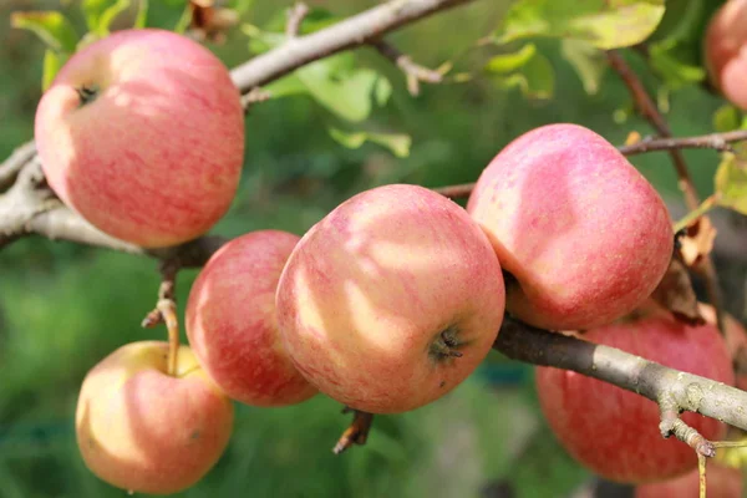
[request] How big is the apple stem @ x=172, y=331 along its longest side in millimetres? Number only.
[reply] 25
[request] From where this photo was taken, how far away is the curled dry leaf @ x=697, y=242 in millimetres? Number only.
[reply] 386
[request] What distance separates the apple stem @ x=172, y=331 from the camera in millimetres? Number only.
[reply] 391
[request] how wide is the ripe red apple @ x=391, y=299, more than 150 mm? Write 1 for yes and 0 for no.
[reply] 0
